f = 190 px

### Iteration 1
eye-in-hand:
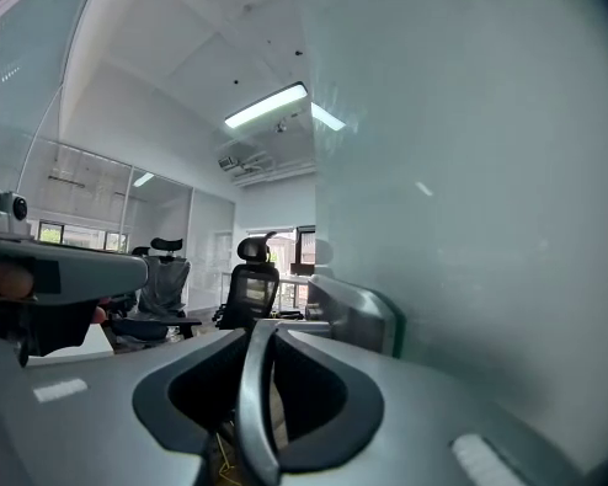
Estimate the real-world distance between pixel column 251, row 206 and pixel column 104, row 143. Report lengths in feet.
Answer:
Approximately 10.7 feet
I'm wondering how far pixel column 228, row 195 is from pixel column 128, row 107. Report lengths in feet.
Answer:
Approximately 8.9 feet

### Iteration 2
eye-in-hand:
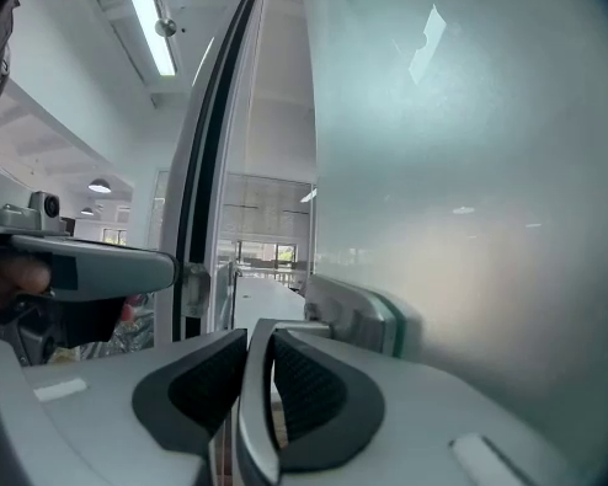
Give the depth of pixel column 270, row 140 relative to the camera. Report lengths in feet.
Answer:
Approximately 9.9 feet
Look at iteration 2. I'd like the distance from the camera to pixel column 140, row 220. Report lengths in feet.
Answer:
Approximately 6.9 feet
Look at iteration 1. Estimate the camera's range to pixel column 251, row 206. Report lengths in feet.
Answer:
Approximately 14.1 feet
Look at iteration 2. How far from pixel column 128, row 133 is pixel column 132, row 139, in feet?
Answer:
Approximately 0.4 feet
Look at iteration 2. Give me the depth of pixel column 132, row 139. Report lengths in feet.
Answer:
Approximately 6.0 feet
